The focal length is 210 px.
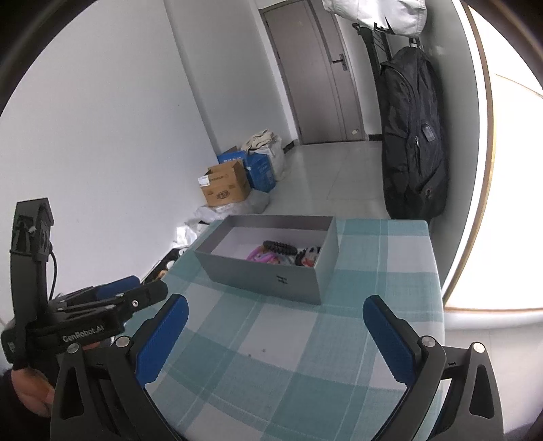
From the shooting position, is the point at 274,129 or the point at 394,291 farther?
the point at 274,129

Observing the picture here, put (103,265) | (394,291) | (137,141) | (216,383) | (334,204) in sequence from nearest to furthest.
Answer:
1. (216,383)
2. (394,291)
3. (103,265)
4. (137,141)
5. (334,204)

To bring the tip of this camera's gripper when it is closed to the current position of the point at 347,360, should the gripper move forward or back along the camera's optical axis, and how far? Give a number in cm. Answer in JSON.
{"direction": "forward", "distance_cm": 3.7}

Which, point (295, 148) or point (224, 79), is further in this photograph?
point (295, 148)

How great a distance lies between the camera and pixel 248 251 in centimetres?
34.4

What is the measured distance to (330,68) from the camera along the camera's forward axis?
168.0 cm

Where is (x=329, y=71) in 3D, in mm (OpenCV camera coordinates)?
(573, -1789, 1710)

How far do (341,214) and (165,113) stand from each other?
46.26 inches

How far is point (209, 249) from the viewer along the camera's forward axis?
30.5cm

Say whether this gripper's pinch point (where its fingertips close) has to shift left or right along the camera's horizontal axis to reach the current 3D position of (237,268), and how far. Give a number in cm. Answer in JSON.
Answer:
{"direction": "left", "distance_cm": 4.9}

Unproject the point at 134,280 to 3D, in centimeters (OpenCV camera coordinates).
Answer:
(-16.1, 5.0, 19.3)

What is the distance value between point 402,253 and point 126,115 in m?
1.256

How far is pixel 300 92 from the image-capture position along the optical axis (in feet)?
6.593

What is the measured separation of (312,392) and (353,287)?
13.2 centimetres

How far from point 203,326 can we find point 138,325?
0.426ft

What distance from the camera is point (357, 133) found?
2.059 m

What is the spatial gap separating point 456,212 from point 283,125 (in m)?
2.299

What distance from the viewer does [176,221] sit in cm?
114.2

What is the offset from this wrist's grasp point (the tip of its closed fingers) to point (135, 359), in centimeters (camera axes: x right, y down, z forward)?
(-5.2, 0.8, -7.7)

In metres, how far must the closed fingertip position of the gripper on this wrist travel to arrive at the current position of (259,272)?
0.109

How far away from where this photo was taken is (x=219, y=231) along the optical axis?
1.066ft

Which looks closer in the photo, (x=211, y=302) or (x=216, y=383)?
(x=216, y=383)

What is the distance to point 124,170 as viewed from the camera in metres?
0.816

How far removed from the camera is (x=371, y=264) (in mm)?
254

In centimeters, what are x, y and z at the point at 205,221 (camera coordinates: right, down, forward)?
(-44.7, -8.8, 125.0)

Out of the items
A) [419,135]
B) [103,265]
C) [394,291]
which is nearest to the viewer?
[394,291]

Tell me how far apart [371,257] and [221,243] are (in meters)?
0.227
